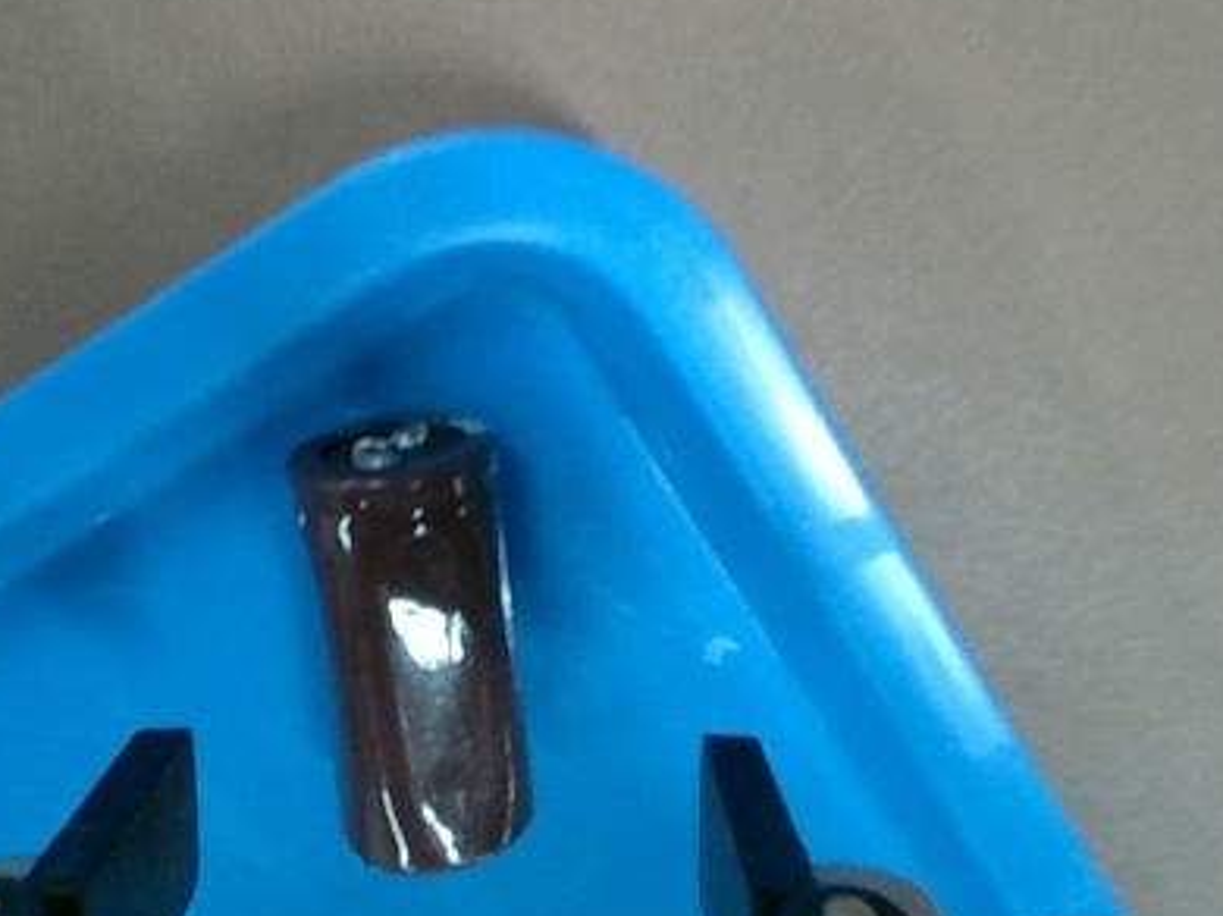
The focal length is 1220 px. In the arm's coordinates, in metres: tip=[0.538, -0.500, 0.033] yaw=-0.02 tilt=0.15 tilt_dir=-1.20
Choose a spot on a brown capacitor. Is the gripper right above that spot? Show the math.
Brown capacitor: pixel (418, 638)
Where the gripper would land: (445, 789)
Gap right in the picture ≈ -0.003 m
Gap up in the picture ≈ 0.024 m
Picture right, in the arm's axes = (cos(yaw), sin(yaw)) = (cos(-0.02), sin(-0.02)) = (1.000, -0.020)
Picture up, in the arm's axes = (-sin(yaw), cos(yaw)) = (0.020, 1.000)
Move = gap right · picture right + gap up · picture up = -0.003 · (1.000, -0.020) + 0.024 · (0.020, 1.000) = (-0.003, 0.024) m
Target = tip + move = (0.538, -0.500) + (-0.003, 0.024) = (0.535, -0.476) m
Length of the move = √((-0.003)² + 0.024²) = 0.024 m
Lined up (within 0.02 m)? 0.024 ≥ 0.02, so no
